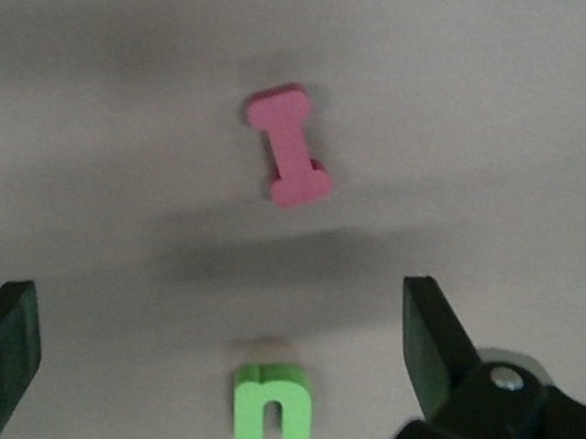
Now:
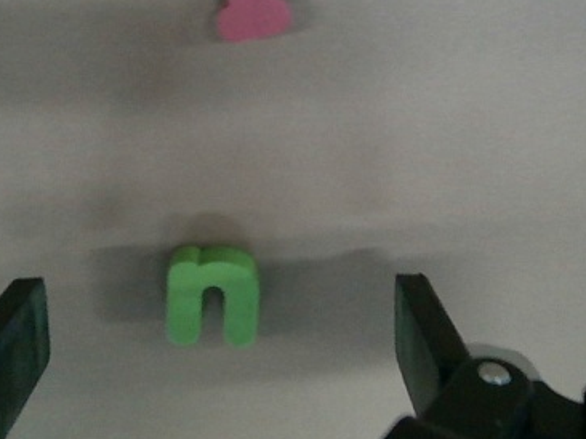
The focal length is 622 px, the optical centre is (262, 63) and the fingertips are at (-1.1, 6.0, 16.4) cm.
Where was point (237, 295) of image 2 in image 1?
[293, 408]
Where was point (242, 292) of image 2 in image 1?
[297, 405]
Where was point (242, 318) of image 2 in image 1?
[297, 425]
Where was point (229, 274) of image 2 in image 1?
[286, 390]
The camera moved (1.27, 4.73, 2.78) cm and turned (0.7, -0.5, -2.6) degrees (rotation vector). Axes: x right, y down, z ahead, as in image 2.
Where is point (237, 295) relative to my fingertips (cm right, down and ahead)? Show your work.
In image 1: (293, 408)
Lens distortion: small
Corrected for the turn = (293, 408) rotated by (-0.7, 0.5, 2.6) degrees = (283, 419)
Parallax in y = 419 - 295 = 124 px
Pixels from centre = 419 - 63 = 356 px
Depth = (focal length * move down - pixels from centre * move ahead) / parallax = (622 * 4.73 - 356 * 2.78) / 124 = (2942.06 - 989.68) / 124 = 1952.38 / 124 = 15.7 cm
Right of the camera = (x - centre x) * depth / focal length = (237 - 262) * 15.7 / 622 = -0.6 cm
Down from the camera = (y - centre y) * depth / focal length = (295 - 63) * 15.7 / 622 = 5.9 cm
Offset = (right, down, depth) - fingertips = (-0.6, 5.9, 15.7) - (-1.1, 6.0, 16.4) = (0.5, -0.1, -0.7) cm
Between the fingers? yes
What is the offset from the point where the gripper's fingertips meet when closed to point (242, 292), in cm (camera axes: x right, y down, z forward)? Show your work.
In image 1: (297, 405)
Lens distortion: small
Corrected for the turn = (297, 405) rotated by (-0.7, 0.5, 2.6) degrees = (287, 416)
Parallax in y = 416 - 292 = 124 px
Pixels from centre = 416 - 63 = 353 px
Depth = (focal length * move down - pixels from centre * move ahead) / parallax = (622 * 4.73 - 353 * 2.78) / 124 = (2942.06 - 981.34) / 124 = 1960.72 / 124 = 15.8 cm
Right of the camera = (x - centre x) * depth / focal length = (242 - 262) * 15.8 / 622 = -0.5 cm
Down from the camera = (y - centre y) * depth / focal length = (292 - 63) * 15.8 / 622 = 5.8 cm
Offset = (right, down, depth) - fingertips = (-0.5, 5.8, 15.8) - (-1.1, 6.0, 16.4) = (0.6, -0.2, -0.6) cm
Between the fingers? yes
